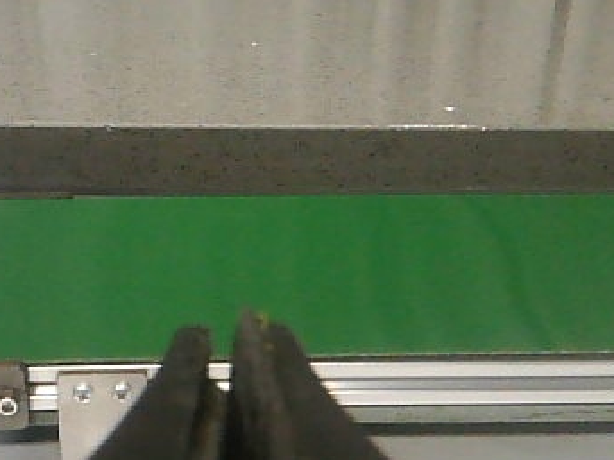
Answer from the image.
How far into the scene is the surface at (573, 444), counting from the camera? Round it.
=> I'd estimate 42 centimetres.
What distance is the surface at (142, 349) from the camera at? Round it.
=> It's 34 centimetres away.
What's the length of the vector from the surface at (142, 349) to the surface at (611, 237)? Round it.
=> Looks like 24 centimetres.
